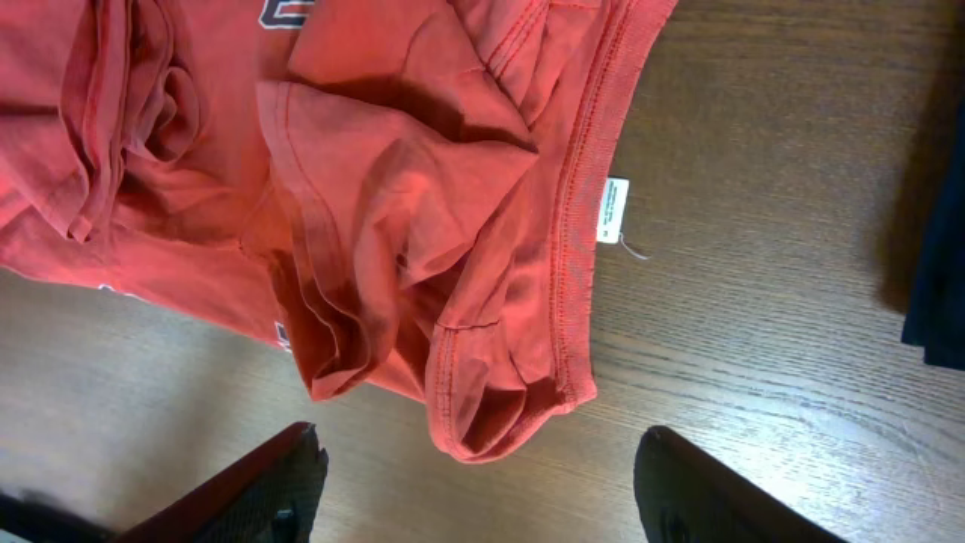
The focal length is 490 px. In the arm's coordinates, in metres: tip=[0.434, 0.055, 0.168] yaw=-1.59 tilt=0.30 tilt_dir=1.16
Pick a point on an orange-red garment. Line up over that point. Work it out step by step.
Orange-red garment: pixel (312, 171)
Going straight down, the gripper lands at: (571, 238)
Error right in the picture ≈ -0.127 m
Error up in the picture ≈ 0.033 m
Picture right, in the arm's axes = (cos(yaw), sin(yaw)) = (cos(-1.59), sin(-1.59)) = (-0.019, -1.000)
Picture up, in the arm's axes = (-sin(yaw), cos(yaw)) = (1.000, -0.019)
Move = error right · picture right + error up · picture up = -0.127 · (-0.019, -1.000) + 0.033 · (1.000, -0.019) = (0.035, 0.126) m
Goal = tip + move = (0.434, 0.055) + (0.035, 0.126) = (0.469, 0.181) m
Distance to move = √(0.035² + 0.126²) = 0.131 m
Lined up to begin with (within 0.02 m)? 0.131 ≥ 0.02, so no
